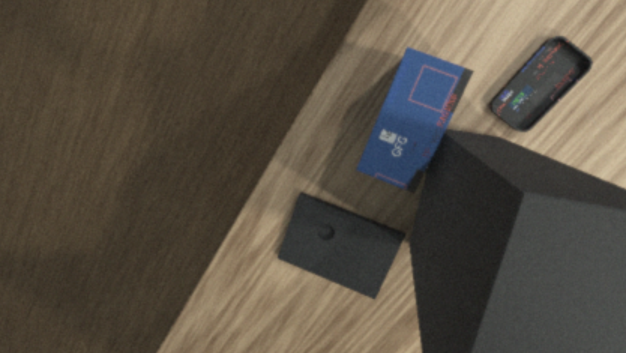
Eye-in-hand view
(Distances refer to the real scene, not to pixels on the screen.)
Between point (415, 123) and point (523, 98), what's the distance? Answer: 13 centimeters
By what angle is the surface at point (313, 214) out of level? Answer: 0°
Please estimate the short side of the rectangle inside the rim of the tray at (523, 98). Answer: 4 centimeters
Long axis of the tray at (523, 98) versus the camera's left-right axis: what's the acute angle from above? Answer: 53°
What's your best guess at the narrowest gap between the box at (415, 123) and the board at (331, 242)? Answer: 7 centimeters
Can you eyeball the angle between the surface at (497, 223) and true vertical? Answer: 0°
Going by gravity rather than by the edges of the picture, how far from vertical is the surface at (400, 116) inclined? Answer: 90°
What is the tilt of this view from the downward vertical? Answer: 18°
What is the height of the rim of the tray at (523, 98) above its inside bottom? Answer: 1 centimeter
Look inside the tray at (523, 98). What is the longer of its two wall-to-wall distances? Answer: 8 centimeters
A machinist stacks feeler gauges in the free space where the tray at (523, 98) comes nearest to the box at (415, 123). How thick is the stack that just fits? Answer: 4 centimeters
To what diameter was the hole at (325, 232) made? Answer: 2 centimeters
